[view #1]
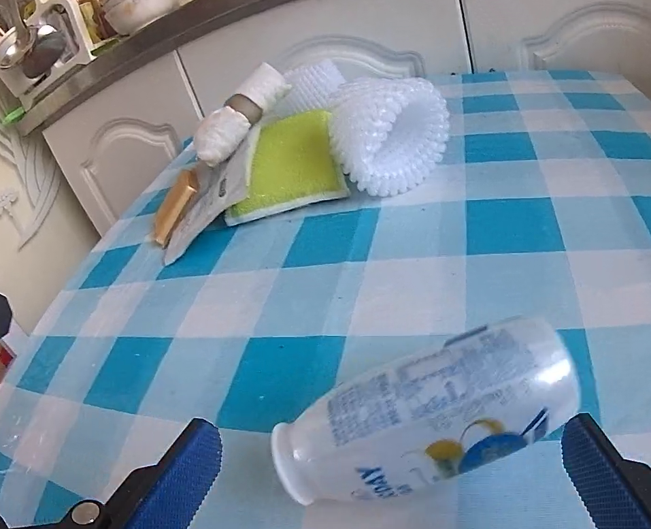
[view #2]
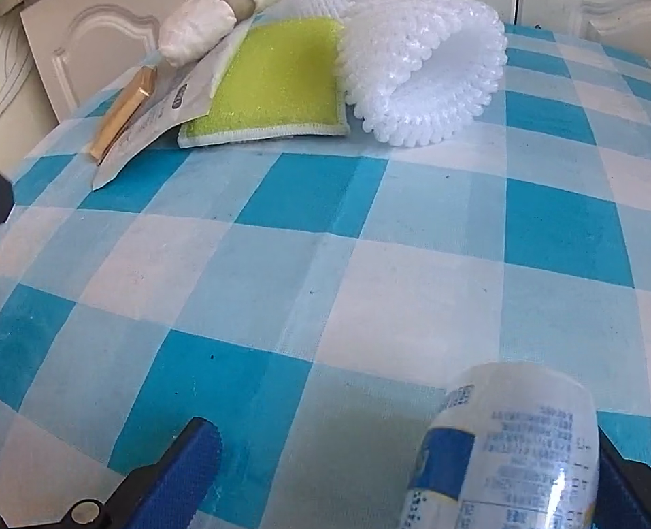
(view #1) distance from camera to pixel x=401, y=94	25.2 cm
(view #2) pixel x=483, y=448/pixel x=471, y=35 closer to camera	pixel x=483, y=448
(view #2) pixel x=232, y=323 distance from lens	14.5 cm
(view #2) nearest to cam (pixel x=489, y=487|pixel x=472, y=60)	pixel x=489, y=487
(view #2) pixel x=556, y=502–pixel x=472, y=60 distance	19.2 cm
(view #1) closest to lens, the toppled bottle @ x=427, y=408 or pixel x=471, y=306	the toppled bottle @ x=427, y=408
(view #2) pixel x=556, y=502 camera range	6.0 cm
